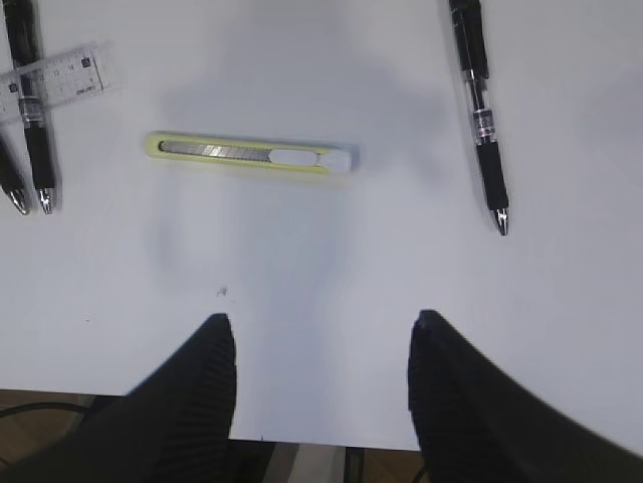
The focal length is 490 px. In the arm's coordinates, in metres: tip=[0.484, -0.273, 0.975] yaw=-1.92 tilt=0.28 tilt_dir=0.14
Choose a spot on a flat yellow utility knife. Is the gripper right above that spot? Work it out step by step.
Flat yellow utility knife: at (251, 156)
Where the gripper would land: (352, 210)
Offset right in the image ≈ -0.060 m
Offset up in the image ≈ 0.033 m
Image right, in the arm's axes = (cos(yaw), sin(yaw)) = (cos(-1.92), sin(-1.92)) = (-0.342, -0.940)
Image up, in the arm's axes = (-sin(yaw), cos(yaw)) = (0.940, -0.342)
Move = offset right * image right + offset up * image up = -0.060 * (-0.342, -0.940) + 0.033 * (0.940, -0.342) = (0.052, 0.045) m
New position = tip + move = (0.484, -0.273) + (0.052, 0.045) = (0.536, -0.228) m
Length of the move = sqrt(0.052^2 + 0.045^2) = 0.069 m
Lined up (within 0.02 m)? 0.069 >= 0.02, so no
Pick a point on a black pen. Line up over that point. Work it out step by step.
Black pen: at (480, 111)
Where the gripper would land: (352, 210)
Offset right in the image ≈ 0.071 m
Offset up in the image ≈ 0.058 m
Image right, in the arm's axes = (cos(yaw), sin(yaw)) = (cos(-1.92), sin(-1.92)) = (-0.342, -0.940)
Image up, in the arm's axes = (-sin(yaw), cos(yaw)) = (0.940, -0.342)
Move = offset right * image right + offset up * image up = 0.071 * (-0.342, -0.940) + 0.058 * (0.940, -0.342) = (0.030, -0.087) m
New position = tip + move = (0.484, -0.273) + (0.030, -0.087) = (0.514, -0.360) m
Length of the move = sqrt(0.030^2 + (-0.087)^2) = 0.092 m
Already lined up (within 0.02 m)? 0.092 >= 0.02, so no
